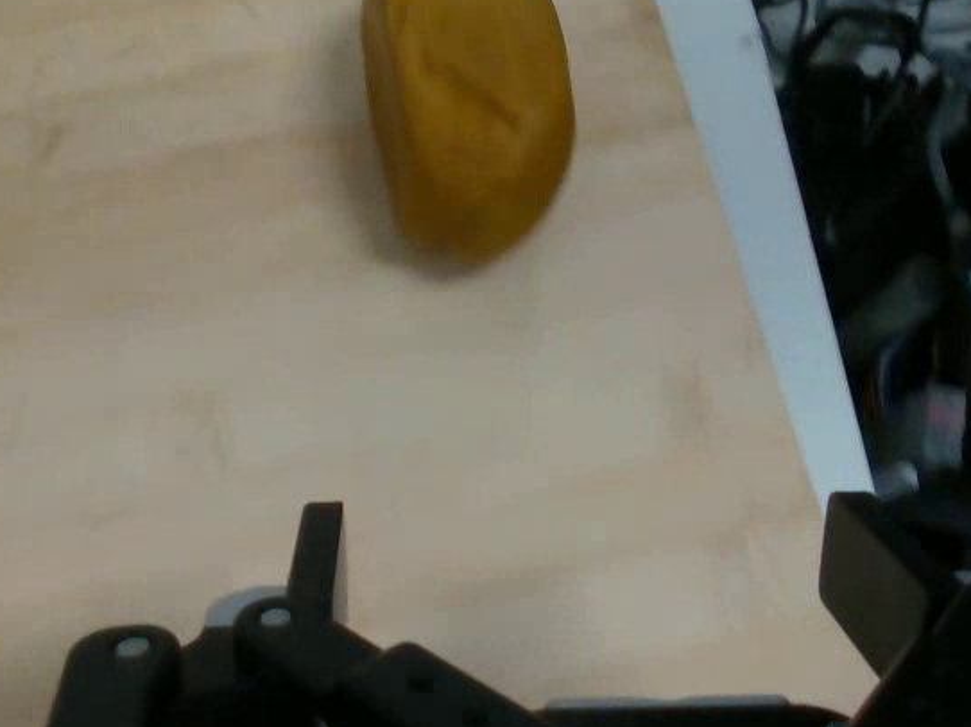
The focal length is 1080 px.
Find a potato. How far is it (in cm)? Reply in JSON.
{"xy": [468, 108], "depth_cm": 27.1}
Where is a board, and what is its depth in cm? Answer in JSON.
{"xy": [103, 335], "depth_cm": 29.9}
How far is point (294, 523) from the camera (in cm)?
28.7
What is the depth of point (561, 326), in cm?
30.6
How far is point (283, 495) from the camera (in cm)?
28.9
